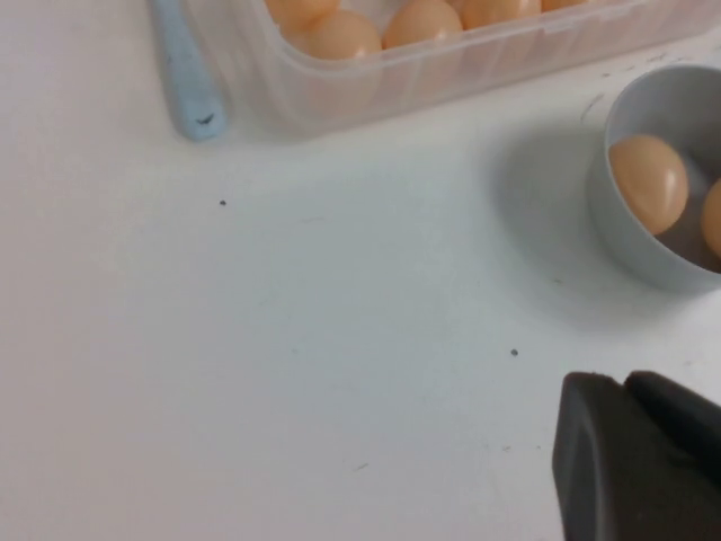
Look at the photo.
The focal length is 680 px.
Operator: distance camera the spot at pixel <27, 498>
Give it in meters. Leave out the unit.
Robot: 0.300
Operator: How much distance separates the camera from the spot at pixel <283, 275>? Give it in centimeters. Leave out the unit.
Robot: 35.0
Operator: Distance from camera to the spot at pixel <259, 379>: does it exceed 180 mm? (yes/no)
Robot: Yes
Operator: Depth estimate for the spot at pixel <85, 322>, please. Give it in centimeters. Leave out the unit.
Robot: 33.2
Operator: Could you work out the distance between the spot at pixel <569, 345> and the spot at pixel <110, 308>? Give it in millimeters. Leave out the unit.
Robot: 228
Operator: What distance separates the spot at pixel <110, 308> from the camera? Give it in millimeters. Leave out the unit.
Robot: 335
